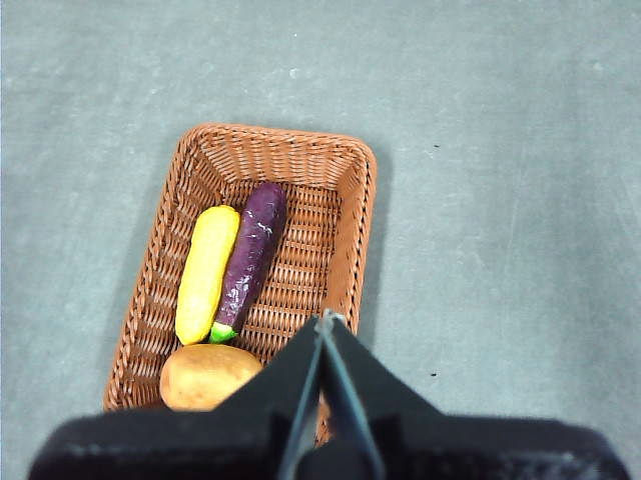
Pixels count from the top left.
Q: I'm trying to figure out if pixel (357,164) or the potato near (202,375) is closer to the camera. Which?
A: The potato near (202,375).
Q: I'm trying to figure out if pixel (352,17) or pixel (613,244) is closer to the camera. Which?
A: Pixel (613,244).
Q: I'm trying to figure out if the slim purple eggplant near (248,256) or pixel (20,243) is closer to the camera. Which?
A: The slim purple eggplant near (248,256).
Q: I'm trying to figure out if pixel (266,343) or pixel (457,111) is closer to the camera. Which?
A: Pixel (266,343).
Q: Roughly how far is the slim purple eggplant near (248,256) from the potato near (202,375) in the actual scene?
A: 4.3 in.
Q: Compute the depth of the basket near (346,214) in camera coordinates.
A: 17.4 in.
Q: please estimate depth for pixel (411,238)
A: 18.5 in.
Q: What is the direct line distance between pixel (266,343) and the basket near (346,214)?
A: 5.7 in.
